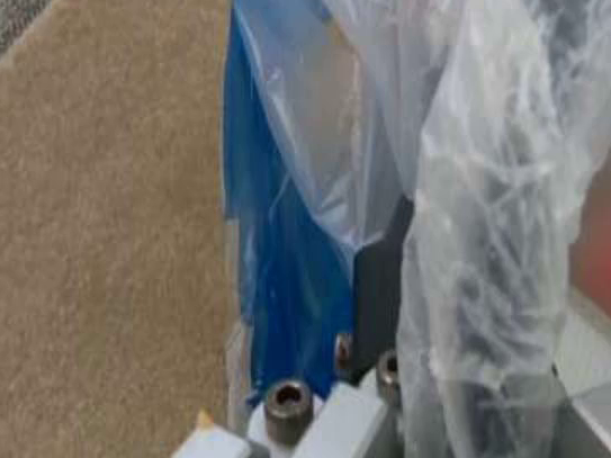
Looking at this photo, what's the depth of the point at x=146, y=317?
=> 41 centimetres
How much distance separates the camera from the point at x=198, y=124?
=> 45 centimetres
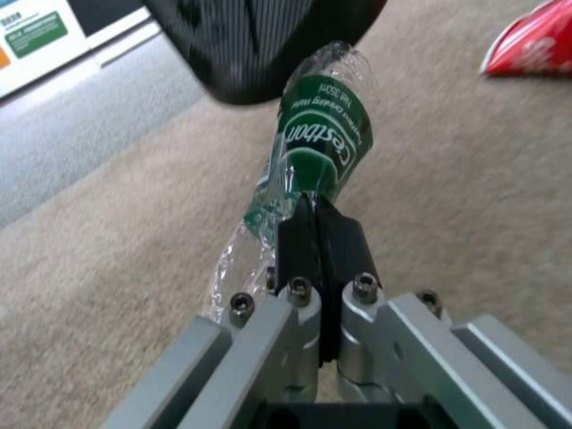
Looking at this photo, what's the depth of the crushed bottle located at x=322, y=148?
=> 14 centimetres
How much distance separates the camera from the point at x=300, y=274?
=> 10 centimetres
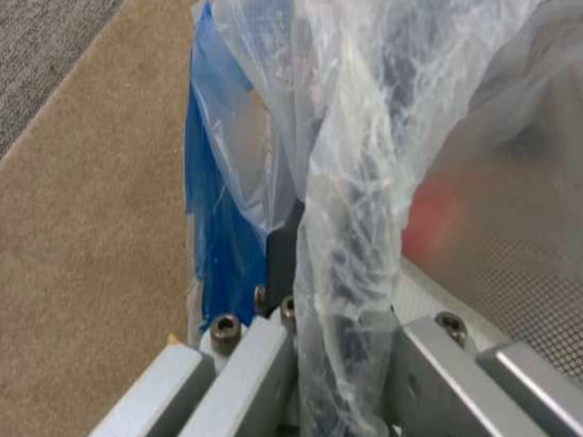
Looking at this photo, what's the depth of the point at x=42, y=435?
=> 35 centimetres
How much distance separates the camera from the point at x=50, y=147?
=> 43 centimetres
